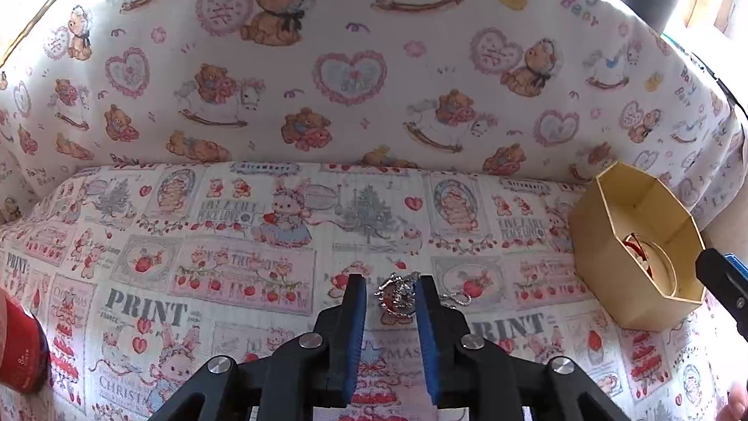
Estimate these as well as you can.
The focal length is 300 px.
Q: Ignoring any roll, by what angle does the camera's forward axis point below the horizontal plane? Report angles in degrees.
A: 52
